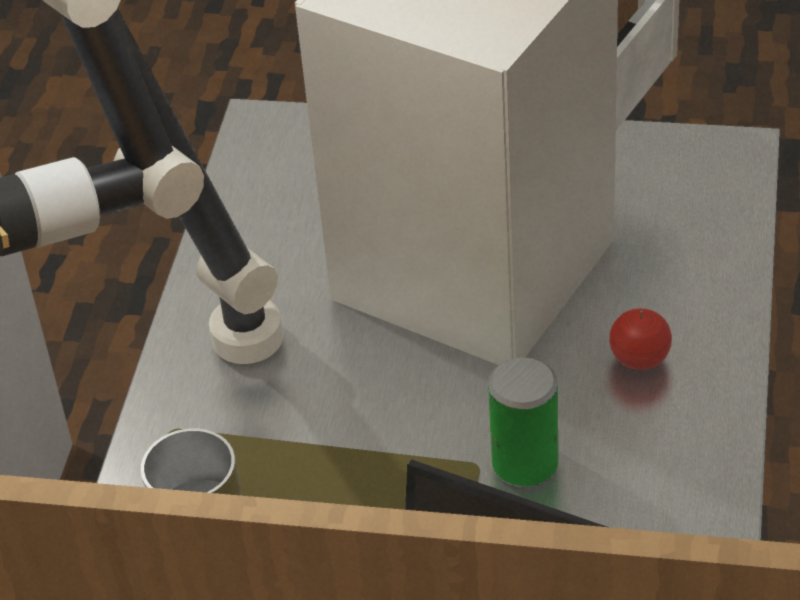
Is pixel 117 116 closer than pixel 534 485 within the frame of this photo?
Yes

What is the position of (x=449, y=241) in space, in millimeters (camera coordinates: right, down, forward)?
(49, -58, 2014)

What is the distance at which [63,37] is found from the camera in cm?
370.0

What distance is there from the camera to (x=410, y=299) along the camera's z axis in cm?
210.9

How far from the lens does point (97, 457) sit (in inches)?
116.63

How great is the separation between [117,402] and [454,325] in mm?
1065

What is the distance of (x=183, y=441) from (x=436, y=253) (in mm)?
317

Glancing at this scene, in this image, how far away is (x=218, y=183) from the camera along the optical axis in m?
2.33

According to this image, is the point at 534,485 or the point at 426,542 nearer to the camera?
the point at 426,542

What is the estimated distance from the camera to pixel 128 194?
5.940 feet

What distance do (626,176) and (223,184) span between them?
0.46m

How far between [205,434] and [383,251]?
0.28m

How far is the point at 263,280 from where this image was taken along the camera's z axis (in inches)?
81.25

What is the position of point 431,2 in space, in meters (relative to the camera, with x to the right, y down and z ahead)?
(0.030, -0.280, 1.902)

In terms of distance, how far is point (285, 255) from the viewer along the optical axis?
2.24 meters

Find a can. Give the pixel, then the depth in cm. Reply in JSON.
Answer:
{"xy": [523, 421], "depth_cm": 190.9}

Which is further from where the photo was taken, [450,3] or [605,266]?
[605,266]

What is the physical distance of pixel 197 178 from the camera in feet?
6.02
